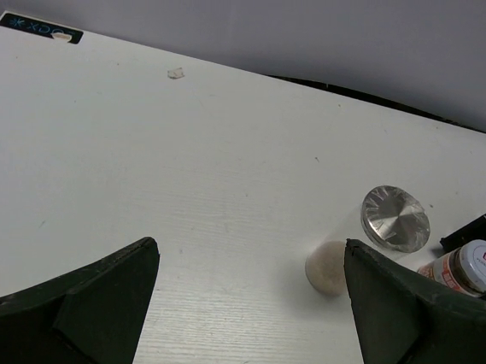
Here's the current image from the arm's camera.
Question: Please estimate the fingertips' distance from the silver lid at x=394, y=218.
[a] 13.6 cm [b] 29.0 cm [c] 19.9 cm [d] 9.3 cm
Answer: [c]

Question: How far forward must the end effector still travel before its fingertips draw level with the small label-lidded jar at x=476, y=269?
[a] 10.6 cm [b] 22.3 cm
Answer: [a]

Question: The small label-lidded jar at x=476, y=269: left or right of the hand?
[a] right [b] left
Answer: [a]

